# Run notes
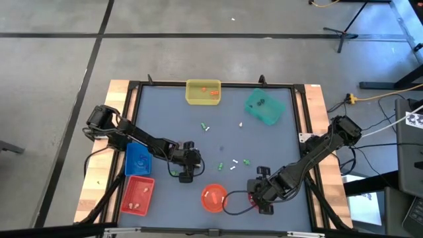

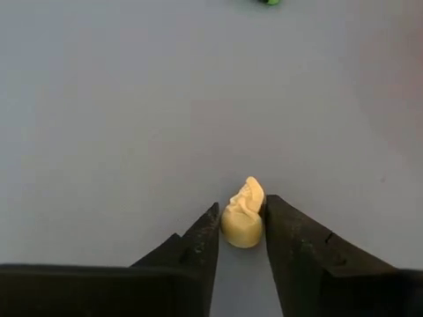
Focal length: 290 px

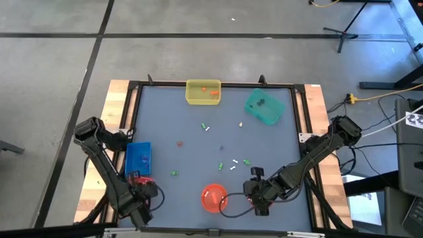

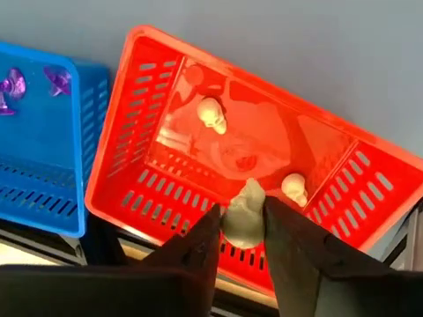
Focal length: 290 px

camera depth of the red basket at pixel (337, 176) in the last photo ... 192 mm
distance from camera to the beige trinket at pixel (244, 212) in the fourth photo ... 103 mm
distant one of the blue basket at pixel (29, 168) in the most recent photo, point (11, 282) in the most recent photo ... the blue basket at pixel (29, 168) in the most recent photo
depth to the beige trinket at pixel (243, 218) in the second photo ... 97 mm
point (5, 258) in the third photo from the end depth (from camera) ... 103 mm
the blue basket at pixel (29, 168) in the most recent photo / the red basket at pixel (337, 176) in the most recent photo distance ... 236 mm
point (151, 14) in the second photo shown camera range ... 132 mm
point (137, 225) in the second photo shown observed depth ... 108 mm
